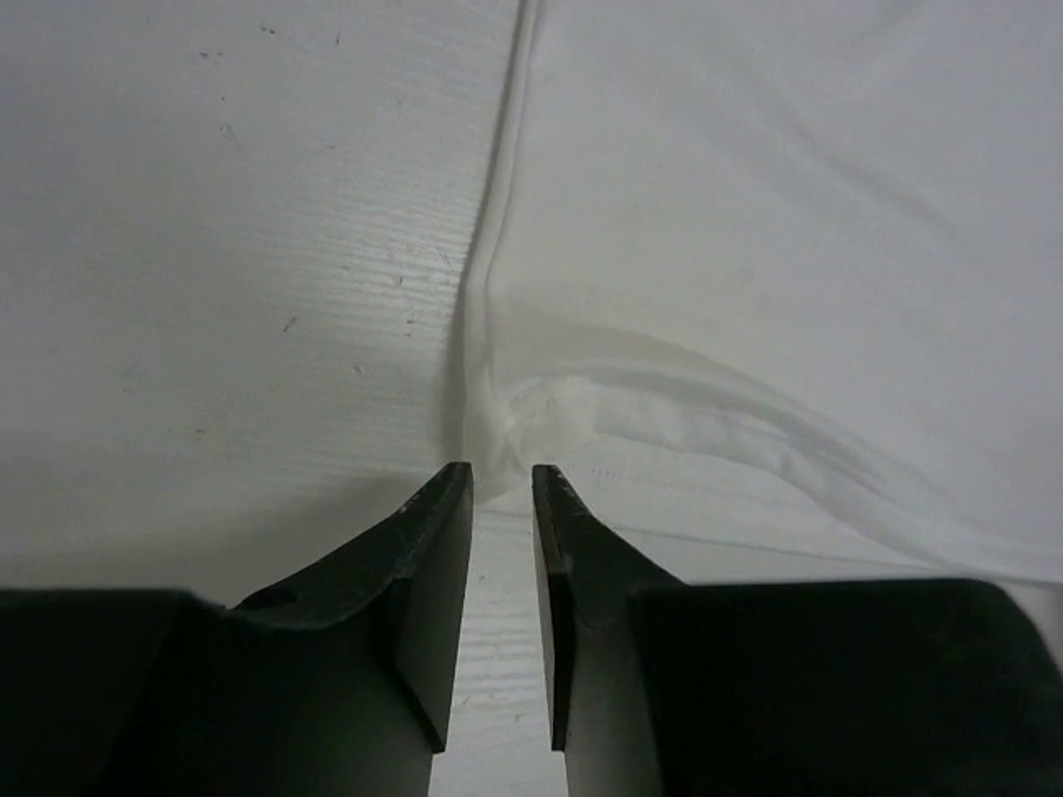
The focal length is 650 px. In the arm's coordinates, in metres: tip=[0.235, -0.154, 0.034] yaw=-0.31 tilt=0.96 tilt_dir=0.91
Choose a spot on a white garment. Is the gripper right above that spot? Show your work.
White garment: at (769, 249)
Where the gripper would land: (457, 469)
Offset right in the image ≈ 0.110 m
Offset up in the image ≈ 0.069 m
Image right, in the arm's axes = (cos(yaw), sin(yaw)) = (cos(-0.31), sin(-0.31)) = (0.952, -0.305)
Image up, in the arm's axes = (-sin(yaw), cos(yaw)) = (0.305, 0.952)
Move = offset right × image right + offset up × image up = 0.110 × (0.952, -0.305) + 0.069 × (0.305, 0.952) = (0.126, 0.032) m
Goal = tip + move = (0.235, -0.154) + (0.126, 0.032) = (0.361, -0.122) m
Length of the move = √(0.126² + 0.032²) = 0.130 m
Lined up (within 0.02 m)? 0.130 ≥ 0.02, so no
